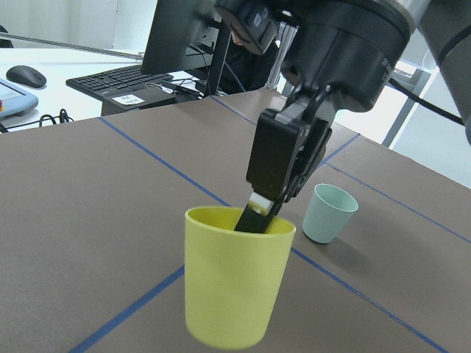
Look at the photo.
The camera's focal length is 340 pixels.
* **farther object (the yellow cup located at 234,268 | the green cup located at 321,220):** the green cup
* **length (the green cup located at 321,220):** 10.3 centimetres
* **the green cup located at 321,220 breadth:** 6.7 centimetres
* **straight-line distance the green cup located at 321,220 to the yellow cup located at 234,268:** 36.7 centimetres
